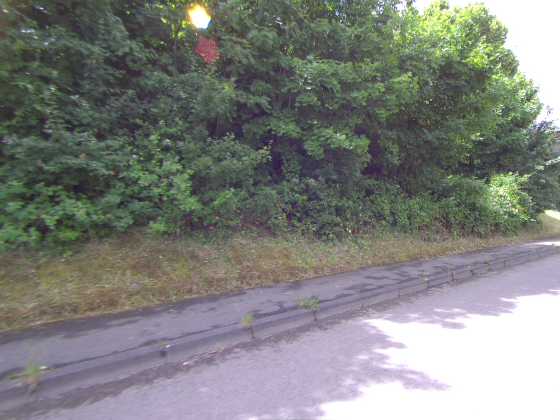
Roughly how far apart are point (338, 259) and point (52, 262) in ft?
17.0

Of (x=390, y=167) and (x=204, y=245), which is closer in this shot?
(x=204, y=245)

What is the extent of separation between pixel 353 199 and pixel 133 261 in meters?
5.90

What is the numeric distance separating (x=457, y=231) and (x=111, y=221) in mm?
10424

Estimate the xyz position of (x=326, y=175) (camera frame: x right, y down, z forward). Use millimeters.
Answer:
(1132, -807, 8286)

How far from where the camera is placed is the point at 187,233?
6.36 m

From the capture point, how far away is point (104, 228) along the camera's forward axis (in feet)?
18.6

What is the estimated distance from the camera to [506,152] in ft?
52.9

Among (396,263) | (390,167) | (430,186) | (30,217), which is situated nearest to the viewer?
(30,217)

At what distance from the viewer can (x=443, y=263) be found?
811cm

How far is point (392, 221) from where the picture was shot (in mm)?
10691

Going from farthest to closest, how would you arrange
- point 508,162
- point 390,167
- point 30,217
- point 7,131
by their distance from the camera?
point 508,162 > point 390,167 > point 7,131 > point 30,217

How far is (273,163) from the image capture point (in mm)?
10221

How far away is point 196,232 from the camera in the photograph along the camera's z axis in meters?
6.41

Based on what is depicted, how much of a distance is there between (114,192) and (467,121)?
10.3 metres

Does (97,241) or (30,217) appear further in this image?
(97,241)

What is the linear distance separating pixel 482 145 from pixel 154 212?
15.9 m

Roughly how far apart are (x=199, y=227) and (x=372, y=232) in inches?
196

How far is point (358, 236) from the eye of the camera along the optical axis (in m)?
9.10

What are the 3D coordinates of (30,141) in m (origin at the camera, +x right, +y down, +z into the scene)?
(-3.43, -0.90, 4.93)

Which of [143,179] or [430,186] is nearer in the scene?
[143,179]

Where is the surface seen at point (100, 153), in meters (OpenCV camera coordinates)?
(-3.00, -0.91, 5.96)

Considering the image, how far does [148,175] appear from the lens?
5636 mm
